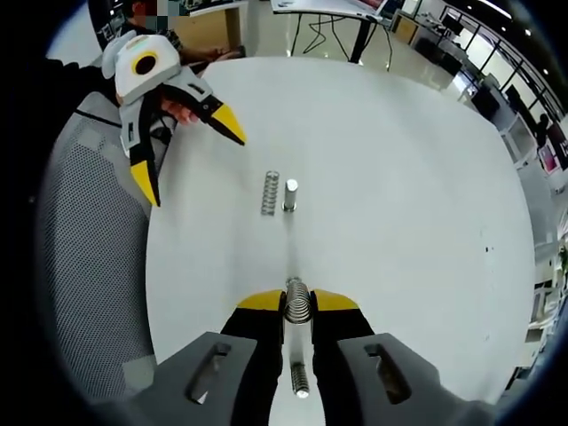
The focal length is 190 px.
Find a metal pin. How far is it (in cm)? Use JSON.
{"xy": [288, 206], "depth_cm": 20.6}
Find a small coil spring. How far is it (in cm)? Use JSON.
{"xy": [271, 179], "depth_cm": 22.3}
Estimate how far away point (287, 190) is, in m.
0.167
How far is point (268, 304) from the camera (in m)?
0.088
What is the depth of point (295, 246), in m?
0.205
